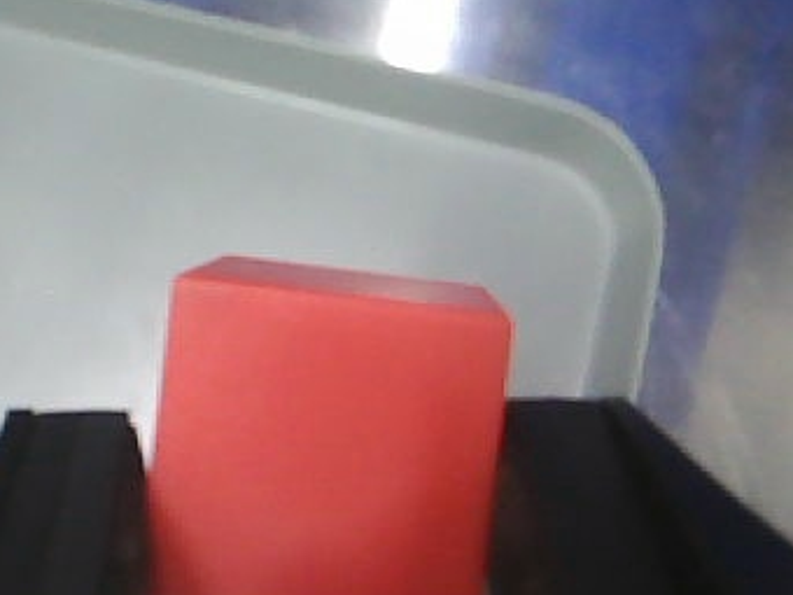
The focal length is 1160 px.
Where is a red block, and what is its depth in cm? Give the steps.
Position in the image: (327, 437)
Edges: (158, 437), (494, 478)
Size in pixels = sqrt((494 - 158)**2 + (478 - 437)**2) = 338 px
True size ~ 3.2 cm
Depth = focal length * true size / size in pixels = 1160 * 3.2 / 338 = 11.0 cm
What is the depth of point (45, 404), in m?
0.276
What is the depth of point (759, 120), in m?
0.304
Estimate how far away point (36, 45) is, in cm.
31.7
